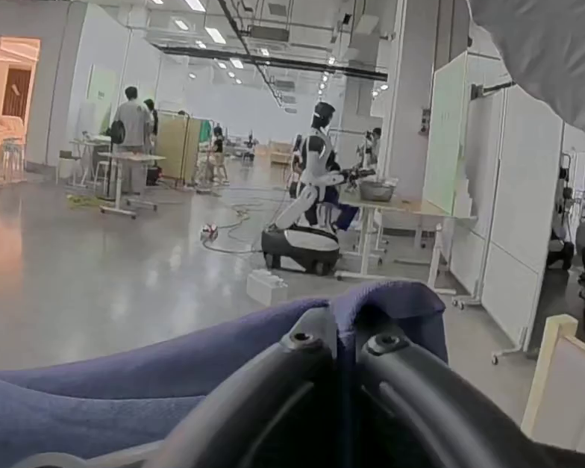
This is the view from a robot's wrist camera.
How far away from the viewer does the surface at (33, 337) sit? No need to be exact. Close to 2.1 m.
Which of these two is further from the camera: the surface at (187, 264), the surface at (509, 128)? The farther one is the surface at (187, 264).
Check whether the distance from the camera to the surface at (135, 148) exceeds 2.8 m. Yes.
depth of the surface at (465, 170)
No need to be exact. 3.7 m or so.
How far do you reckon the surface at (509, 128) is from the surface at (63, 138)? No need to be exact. Estimated: 6.3 m.
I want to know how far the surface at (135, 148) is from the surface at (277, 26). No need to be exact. 3.1 m or so.
